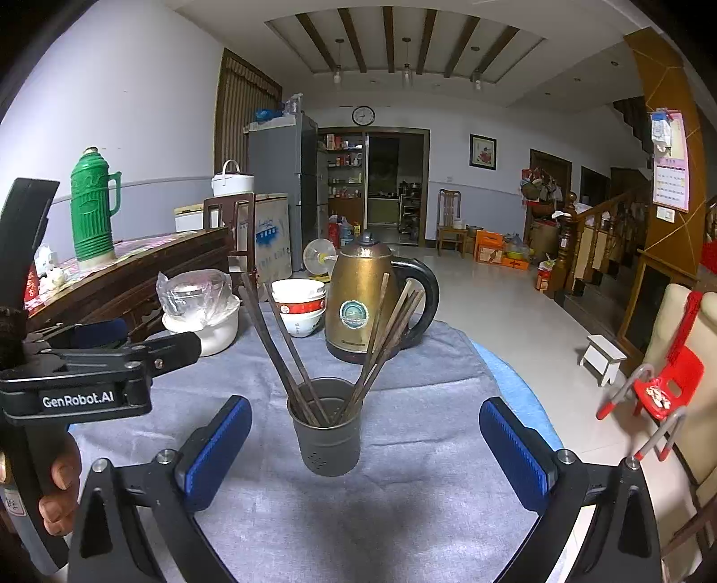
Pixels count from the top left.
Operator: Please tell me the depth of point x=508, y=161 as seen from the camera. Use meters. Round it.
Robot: Somewhere near 3.76 m.
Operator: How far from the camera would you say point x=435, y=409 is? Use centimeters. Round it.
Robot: Maybe 41 cm.
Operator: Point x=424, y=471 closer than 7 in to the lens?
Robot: No
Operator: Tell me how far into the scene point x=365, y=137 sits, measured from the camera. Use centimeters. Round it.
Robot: Around 399 cm.
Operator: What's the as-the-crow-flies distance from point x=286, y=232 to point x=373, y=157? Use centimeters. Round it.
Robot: My estimate is 279 cm.
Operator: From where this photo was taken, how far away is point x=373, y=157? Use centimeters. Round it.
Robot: Point x=373, y=157 sits about 431 cm away.
